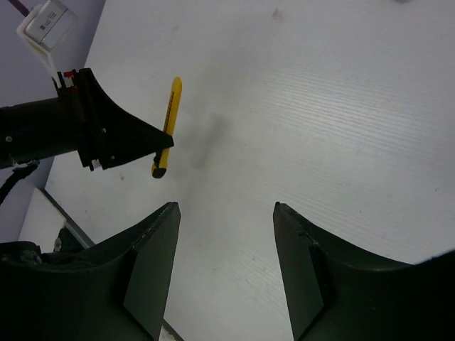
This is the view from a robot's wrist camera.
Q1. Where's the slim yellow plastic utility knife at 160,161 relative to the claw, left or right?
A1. left

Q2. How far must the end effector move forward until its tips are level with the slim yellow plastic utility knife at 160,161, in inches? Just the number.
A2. 5.8

